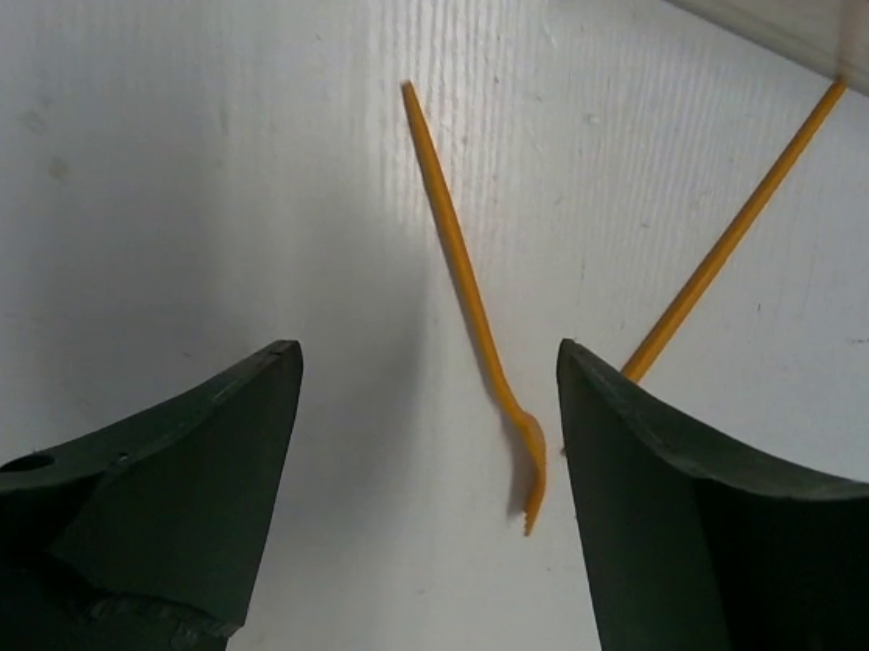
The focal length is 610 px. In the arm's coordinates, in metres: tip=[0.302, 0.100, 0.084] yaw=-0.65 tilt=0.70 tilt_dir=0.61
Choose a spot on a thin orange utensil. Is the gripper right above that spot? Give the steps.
Thin orange utensil: pixel (450, 235)
Going straight down, the gripper lands at: (382, 287)
Offset right in the image ≈ 0.024 m
Offset up in the image ≈ 0.018 m
Image right, in the arm's axes = (cos(yaw), sin(yaw)) = (cos(-0.65), sin(-0.65)) = (0.796, -0.605)
Image up, in the arm's axes = (-sin(yaw), cos(yaw)) = (0.605, 0.796)
Move = offset right · image right + offset up · image up = 0.024 · (0.796, -0.605) + 0.018 · (0.605, 0.796) = (0.030, 0.000) m
Goal = tip + move = (0.302, 0.100) + (0.030, 0.000) = (0.332, 0.100) m
Length of the move = √(0.030² + 0.000²) = 0.030 m
Lined up (within 0.02 m)? 0.030 ≥ 0.02, so no
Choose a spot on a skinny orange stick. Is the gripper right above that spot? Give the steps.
Skinny orange stick: pixel (698, 281)
Going straight down, the gripper lands at: (382, 287)
Offset right in the image ≈ 0.129 m
Offset up in the image ≈ -0.003 m
Image right, in the arm's axes = (cos(yaw), sin(yaw)) = (cos(-0.65), sin(-0.65)) = (0.796, -0.605)
Image up, in the arm's axes = (-sin(yaw), cos(yaw)) = (0.605, 0.796)
Move = offset right · image right + offset up · image up = 0.129 · (0.796, -0.605) + (-0.003) · (0.605, 0.796) = (0.101, -0.080) m
Goal = tip + move = (0.302, 0.100) + (0.101, -0.080) = (0.403, 0.020) m
Length of the move = √(0.101² + (-0.080)²) = 0.129 m
Lined up (within 0.02 m)? 0.129 ≥ 0.02, so no
